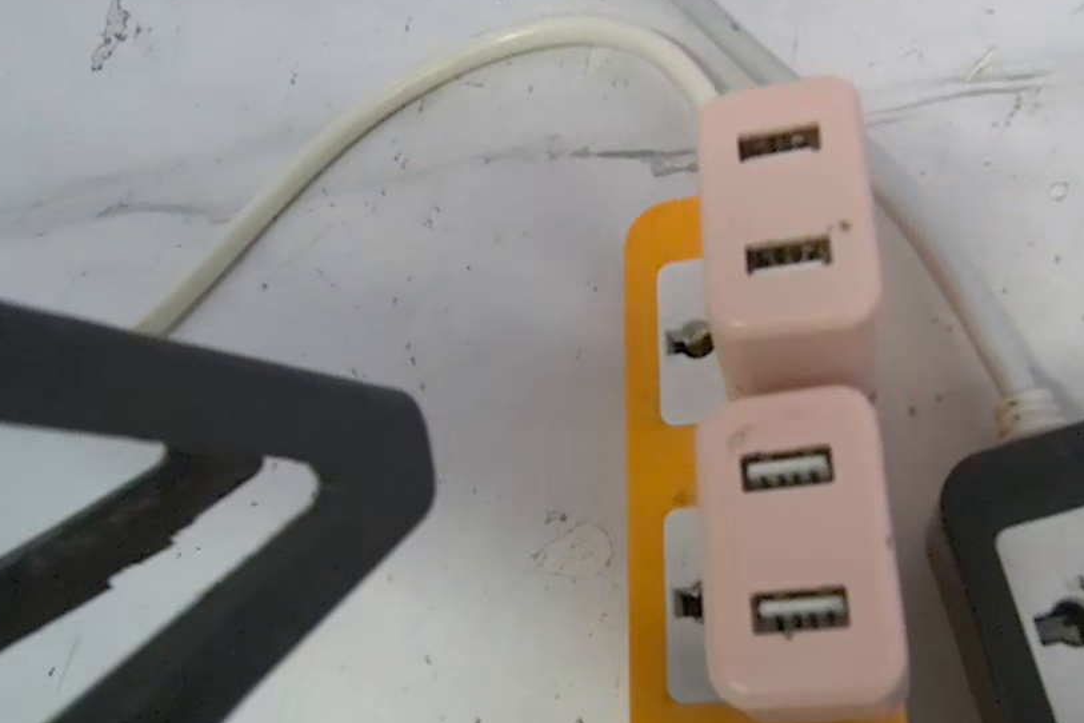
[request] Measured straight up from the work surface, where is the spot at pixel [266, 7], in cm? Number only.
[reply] 0.0
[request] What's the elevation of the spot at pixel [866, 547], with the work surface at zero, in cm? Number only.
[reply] 7.6
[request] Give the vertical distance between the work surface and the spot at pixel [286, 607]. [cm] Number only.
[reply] 10.8
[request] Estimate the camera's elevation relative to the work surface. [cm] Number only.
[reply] 19.5
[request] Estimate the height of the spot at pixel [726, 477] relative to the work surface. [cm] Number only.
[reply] 7.6
